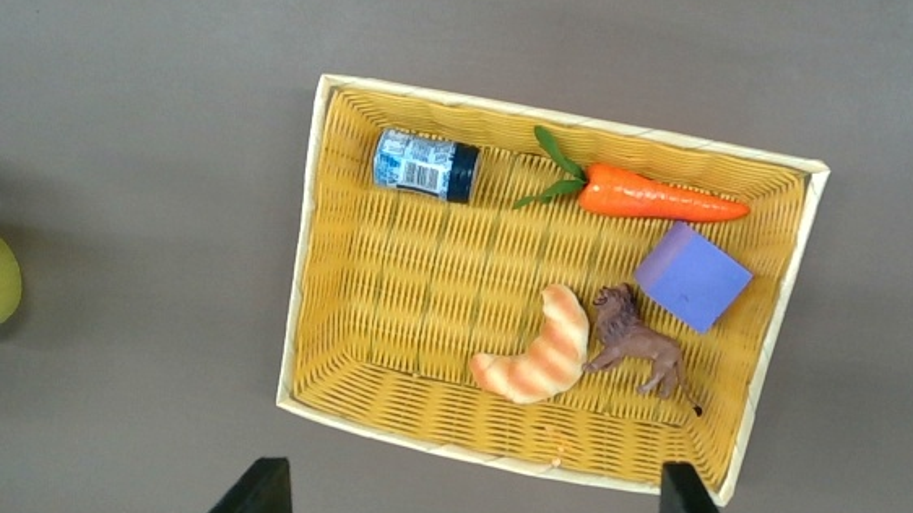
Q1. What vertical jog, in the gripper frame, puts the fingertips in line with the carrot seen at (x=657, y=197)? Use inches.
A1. Up: 2.4 in

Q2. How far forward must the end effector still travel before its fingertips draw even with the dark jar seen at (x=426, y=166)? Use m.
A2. About 0.275 m

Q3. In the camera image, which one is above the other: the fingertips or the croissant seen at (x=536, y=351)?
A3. The croissant seen at (x=536, y=351)

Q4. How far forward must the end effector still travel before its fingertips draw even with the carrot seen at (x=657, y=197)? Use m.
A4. About 0.295 m

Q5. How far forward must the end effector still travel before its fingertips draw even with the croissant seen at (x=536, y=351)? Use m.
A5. About 0.300 m

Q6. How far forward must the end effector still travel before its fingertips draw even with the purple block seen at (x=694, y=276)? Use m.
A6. About 0.275 m

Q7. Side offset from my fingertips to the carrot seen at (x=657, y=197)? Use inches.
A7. Right: 4.3 in

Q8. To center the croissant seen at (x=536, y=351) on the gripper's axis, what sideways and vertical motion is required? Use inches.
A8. Right: 0.9 in / down: 2.1 in

